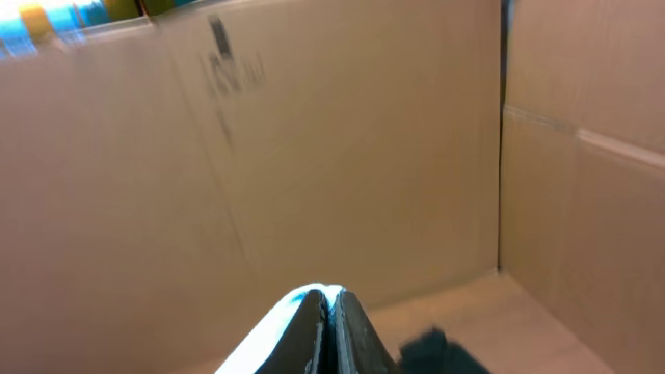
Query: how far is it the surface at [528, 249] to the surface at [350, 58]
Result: 62.3 centimetres
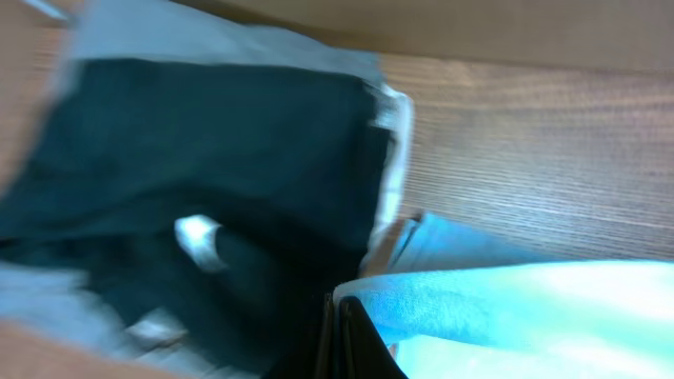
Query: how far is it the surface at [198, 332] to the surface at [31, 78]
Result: 40.5 centimetres
